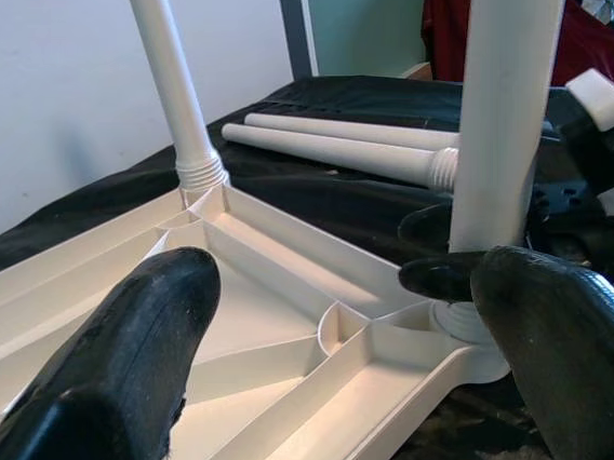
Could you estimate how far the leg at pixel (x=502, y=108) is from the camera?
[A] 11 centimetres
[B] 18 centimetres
B
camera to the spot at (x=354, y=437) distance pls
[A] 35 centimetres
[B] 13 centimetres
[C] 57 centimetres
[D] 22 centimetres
D
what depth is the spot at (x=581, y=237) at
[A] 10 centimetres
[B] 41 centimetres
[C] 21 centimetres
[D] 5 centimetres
C
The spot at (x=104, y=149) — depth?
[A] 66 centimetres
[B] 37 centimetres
A
